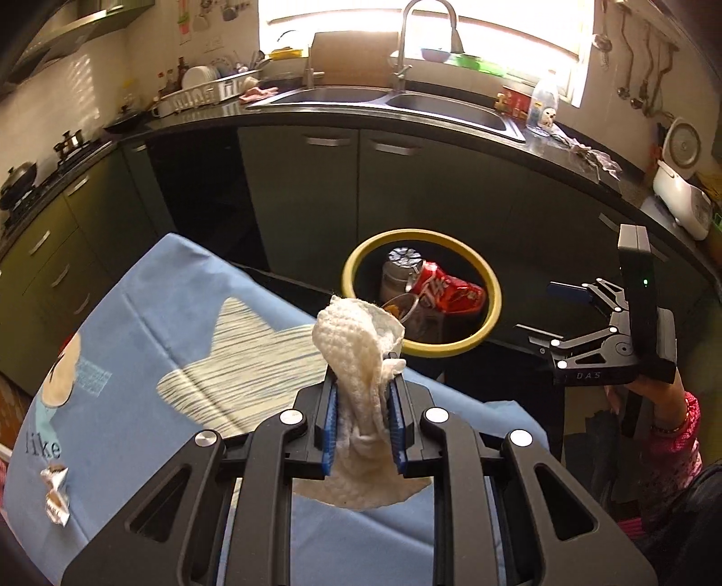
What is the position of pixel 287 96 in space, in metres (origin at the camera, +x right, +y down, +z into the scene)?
(-0.247, -0.699, 0.761)

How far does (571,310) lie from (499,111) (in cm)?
73.3

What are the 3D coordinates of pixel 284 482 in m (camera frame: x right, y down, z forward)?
(-0.018, 0.045, 0.055)

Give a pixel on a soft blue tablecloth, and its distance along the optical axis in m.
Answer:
(150, 333), 0.262 m

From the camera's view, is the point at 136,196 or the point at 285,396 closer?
the point at 285,396

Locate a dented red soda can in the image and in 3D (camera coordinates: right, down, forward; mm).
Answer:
(444,290), at (122, -9, 379)

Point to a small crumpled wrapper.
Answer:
(54, 496)

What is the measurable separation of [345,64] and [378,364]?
1191 millimetres

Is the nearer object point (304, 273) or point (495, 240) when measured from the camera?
point (495, 240)

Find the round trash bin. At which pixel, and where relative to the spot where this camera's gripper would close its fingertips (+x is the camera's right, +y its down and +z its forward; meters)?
(493, 311), offset (0.188, -0.015, 0.221)

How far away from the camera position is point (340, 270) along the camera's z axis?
100.3 cm

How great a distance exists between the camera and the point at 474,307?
38.4cm

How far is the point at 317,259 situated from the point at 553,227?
30.78 inches

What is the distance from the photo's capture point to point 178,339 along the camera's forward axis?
261mm

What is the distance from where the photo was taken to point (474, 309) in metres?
0.385

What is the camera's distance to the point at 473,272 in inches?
16.93

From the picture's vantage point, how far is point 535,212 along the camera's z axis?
0.563 meters

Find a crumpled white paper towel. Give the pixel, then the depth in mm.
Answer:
[361, 355], 101 mm

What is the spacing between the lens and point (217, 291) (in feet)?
1.005

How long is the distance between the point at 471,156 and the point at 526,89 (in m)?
0.632

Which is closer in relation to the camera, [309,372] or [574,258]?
[309,372]

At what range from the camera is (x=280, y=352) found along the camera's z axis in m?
0.261
